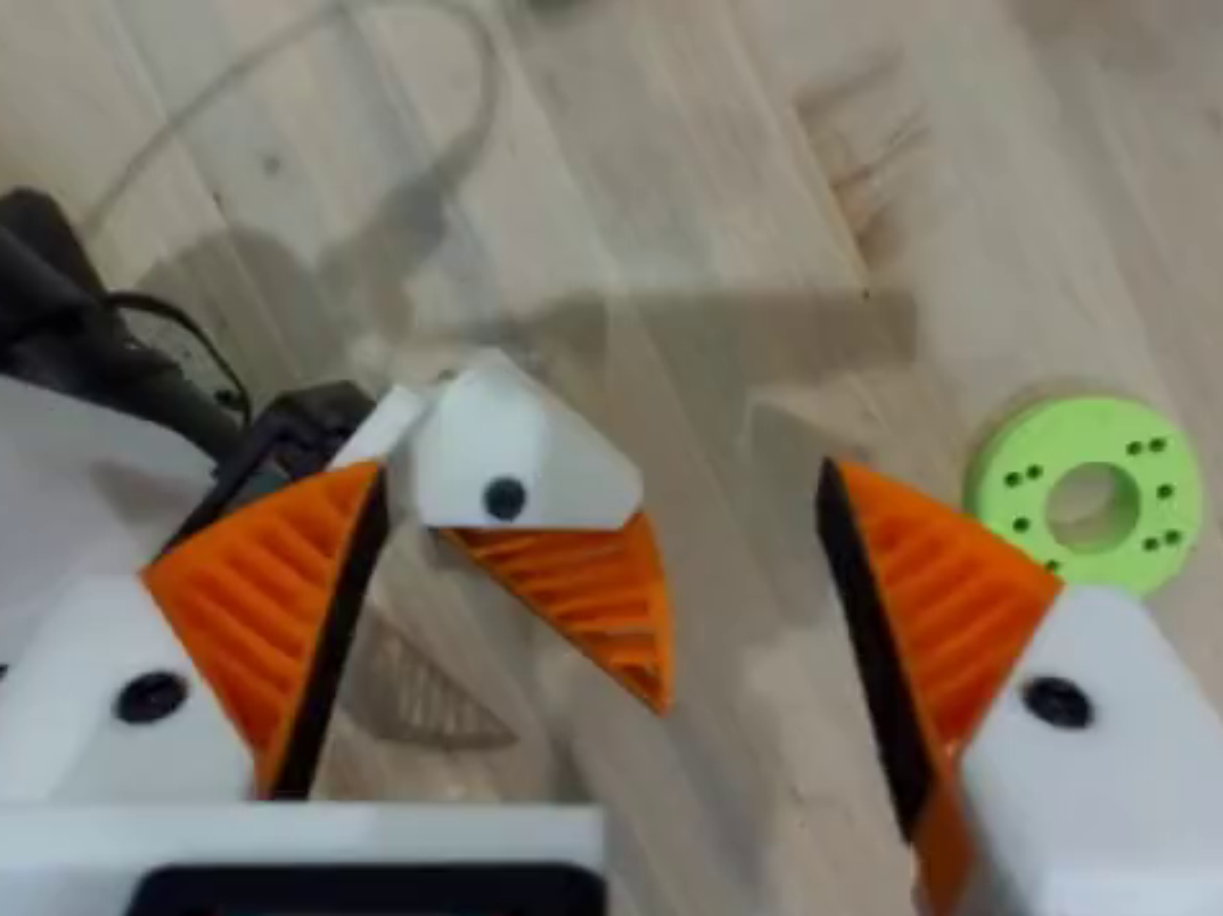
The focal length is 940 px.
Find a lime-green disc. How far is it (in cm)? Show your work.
Pixel: (1085, 483)
Edges: (1006, 426), (1190, 548)
Apparent size = √((1190 − 1006)² + (548 − 426)²) = 221 px
Real size ≈ 8.9 cm
Distance = focal length × real size ÷ apparent size = 940 × 8.9 ÷ 221 = 37.9 cm
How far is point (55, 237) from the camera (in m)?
0.380
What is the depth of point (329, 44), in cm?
38.0
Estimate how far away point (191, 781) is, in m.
0.109
